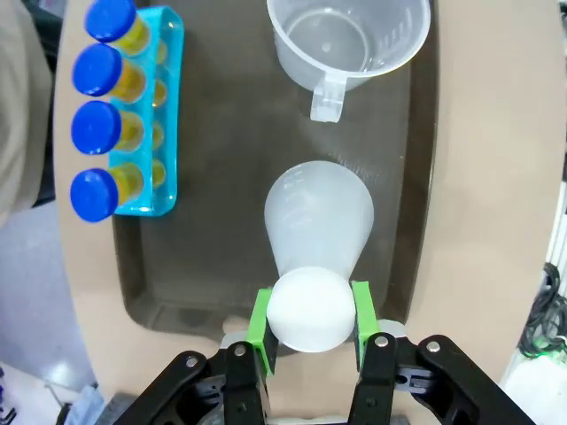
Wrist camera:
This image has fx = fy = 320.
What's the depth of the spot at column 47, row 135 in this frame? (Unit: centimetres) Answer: Approx. 35 centimetres.
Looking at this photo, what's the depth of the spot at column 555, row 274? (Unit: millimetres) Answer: Approx. 465 millimetres.
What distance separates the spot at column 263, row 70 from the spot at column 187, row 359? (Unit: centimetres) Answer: Approx. 24 centimetres.
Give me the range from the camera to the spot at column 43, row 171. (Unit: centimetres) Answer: Approx. 37 centimetres.
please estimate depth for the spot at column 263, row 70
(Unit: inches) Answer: Approx. 10 inches.
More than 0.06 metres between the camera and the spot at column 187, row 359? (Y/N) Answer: Y.
